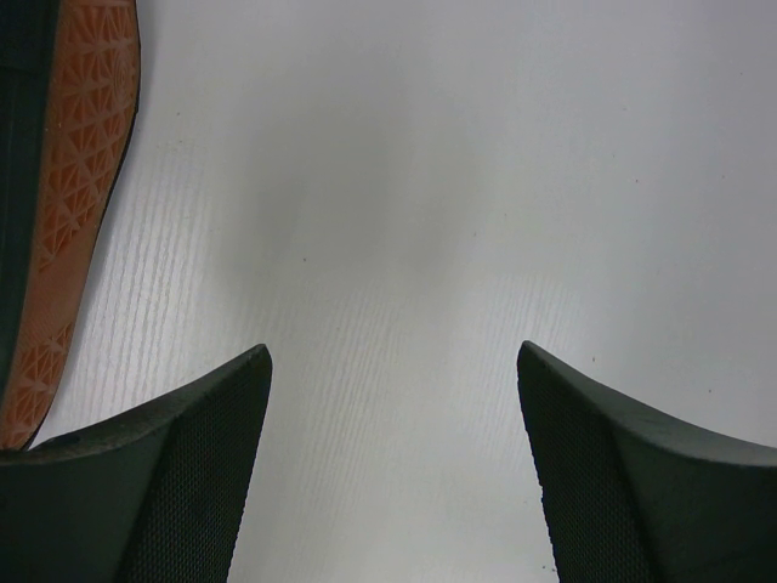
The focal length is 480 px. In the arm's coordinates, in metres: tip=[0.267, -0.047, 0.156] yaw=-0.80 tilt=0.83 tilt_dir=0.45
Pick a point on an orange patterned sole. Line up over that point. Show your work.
Orange patterned sole: at (95, 66)
Going straight down, the gripper lands at: (313, 301)
Offset right in the image ≈ -0.094 m
Offset up in the image ≈ 0.104 m
Image right, in the arm's axes = (cos(yaw), sin(yaw)) = (cos(-0.80), sin(-0.80)) = (0.697, -0.717)
Image up, in the arm's axes = (-sin(yaw), cos(yaw)) = (0.717, 0.697)
Move = offset right · image right + offset up · image up = -0.094 · (0.697, -0.717) + 0.104 · (0.717, 0.697) = (0.009, 0.140) m
Goal = tip + move = (0.267, -0.047) + (0.009, 0.140) = (0.276, 0.093) m
Length of the move = √(0.009² + 0.140²) = 0.140 m
Lined up already (within 0.02 m)? 0.140 ≥ 0.02, so no
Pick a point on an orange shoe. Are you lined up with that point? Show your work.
Orange shoe: at (68, 51)
Going straight down, the gripper lands at: (313, 301)
Offset right in the image ≈ -0.098 m
Offset up in the image ≈ 0.103 m
Image right, in the arm's axes = (cos(yaw), sin(yaw)) = (cos(-0.80), sin(-0.80)) = (0.697, -0.717)
Image up, in the arm's axes = (-sin(yaw), cos(yaw)) = (0.717, 0.697)
Move = offset right · image right + offset up · image up = -0.098 · (0.697, -0.717) + 0.103 · (0.717, 0.697) = (0.006, 0.142) m
Goal = tip + move = (0.267, -0.047) + (0.006, 0.142) = (0.273, 0.095) m
Length of the move = √(0.006² + 0.142²) = 0.142 m
Lined up (within 0.02 m)? 0.142 ≥ 0.02, so no
